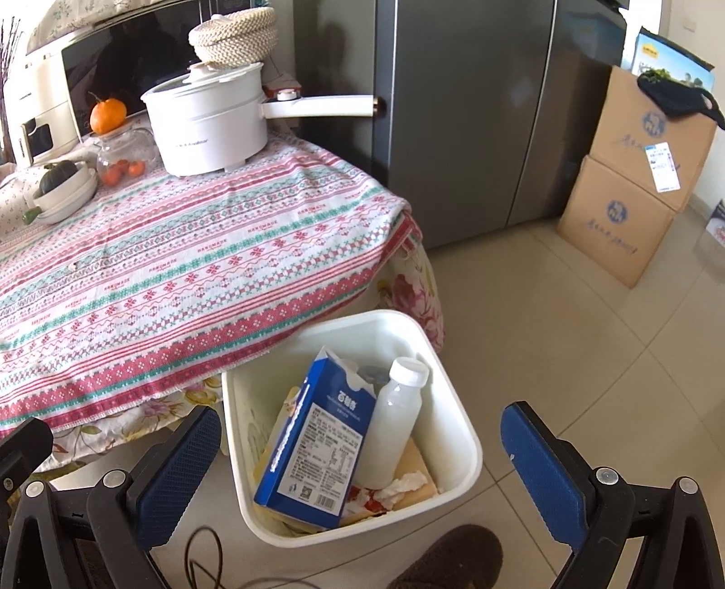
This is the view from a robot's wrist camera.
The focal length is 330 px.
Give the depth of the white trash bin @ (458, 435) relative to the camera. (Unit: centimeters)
31.4cm, roughly.
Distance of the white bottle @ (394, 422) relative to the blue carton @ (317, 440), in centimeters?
Estimated: 9.2cm.
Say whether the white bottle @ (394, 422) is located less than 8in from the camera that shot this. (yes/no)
No.
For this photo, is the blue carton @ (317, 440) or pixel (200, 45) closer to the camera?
Closer: the blue carton @ (317, 440)
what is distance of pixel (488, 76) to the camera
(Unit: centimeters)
Its depth is about 53.9cm.
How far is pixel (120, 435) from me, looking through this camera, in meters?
Looks like 0.286m.
